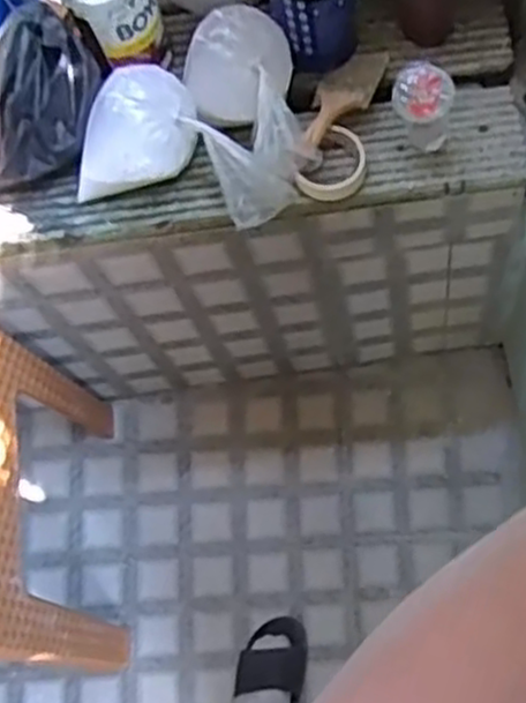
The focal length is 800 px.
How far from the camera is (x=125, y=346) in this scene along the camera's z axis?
141.6 cm

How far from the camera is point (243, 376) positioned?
1.57 m

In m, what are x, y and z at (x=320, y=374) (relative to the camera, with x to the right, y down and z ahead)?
(0.114, 0.051, 1.555)

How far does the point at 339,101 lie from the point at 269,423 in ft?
2.12

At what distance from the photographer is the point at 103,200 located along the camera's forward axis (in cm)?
112.9

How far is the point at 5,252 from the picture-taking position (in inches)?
44.68

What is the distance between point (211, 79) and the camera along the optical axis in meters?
1.07

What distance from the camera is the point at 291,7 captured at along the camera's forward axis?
1.07 metres

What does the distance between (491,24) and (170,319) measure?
0.62 m

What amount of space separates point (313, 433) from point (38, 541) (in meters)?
0.54

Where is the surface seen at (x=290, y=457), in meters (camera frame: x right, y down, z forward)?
(0.055, 0.204, 1.517)

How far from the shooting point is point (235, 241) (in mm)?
1154

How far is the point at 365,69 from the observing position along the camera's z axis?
1120 millimetres

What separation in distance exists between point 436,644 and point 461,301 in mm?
1174

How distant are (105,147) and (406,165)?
1.209 feet

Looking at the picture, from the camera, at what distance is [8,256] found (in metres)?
1.14

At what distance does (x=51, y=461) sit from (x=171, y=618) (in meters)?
0.39

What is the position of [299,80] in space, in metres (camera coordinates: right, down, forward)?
(0.056, -0.331, 1.104)
